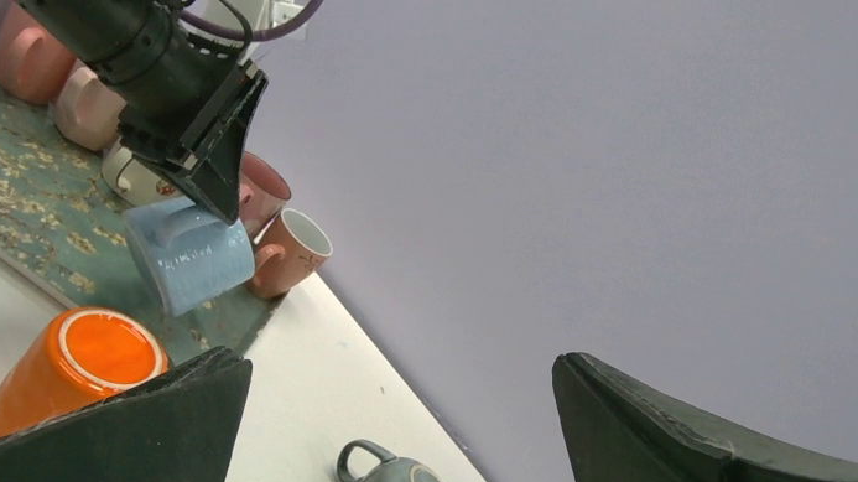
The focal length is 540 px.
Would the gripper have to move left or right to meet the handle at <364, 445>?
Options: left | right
left
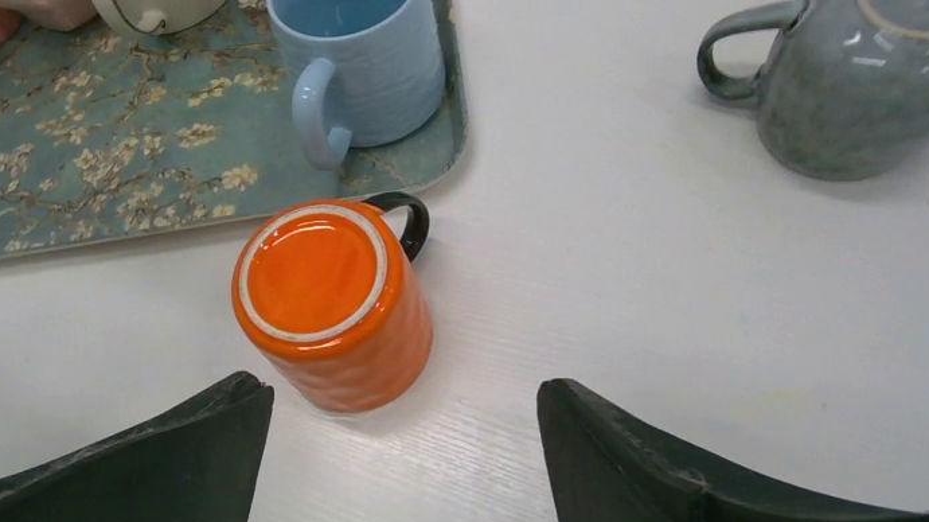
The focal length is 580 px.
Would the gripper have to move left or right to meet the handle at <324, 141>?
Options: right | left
left
